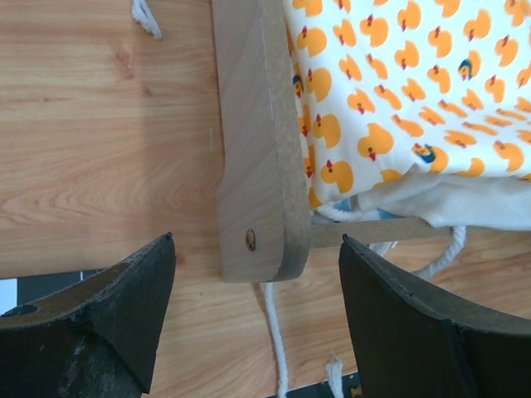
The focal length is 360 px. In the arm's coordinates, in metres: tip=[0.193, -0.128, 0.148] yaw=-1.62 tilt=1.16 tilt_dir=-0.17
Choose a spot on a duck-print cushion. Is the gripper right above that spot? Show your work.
Duck-print cushion: at (448, 86)
Going straight down, the gripper lands at: (208, 268)
Error right in the picture ≈ 0.110 m
Error up in the picture ≈ 0.093 m
Picture right, in the arm's axes = (cos(yaw), sin(yaw)) = (cos(-1.62), sin(-1.62)) = (-0.049, -0.999)
Picture up, in the arm's axes = (-sin(yaw), cos(yaw)) = (0.999, -0.049)
Move = error right · picture right + error up · picture up = 0.110 · (-0.049, -0.999) + 0.093 · (0.999, -0.049) = (0.088, -0.114) m
New position = tip + move = (0.193, -0.128) + (0.088, -0.114) = (0.281, -0.242) m
Distance to move = √(0.088² + (-0.114)²) = 0.144 m
Lined up (within 0.02 m)? 0.144 ≥ 0.02, so no
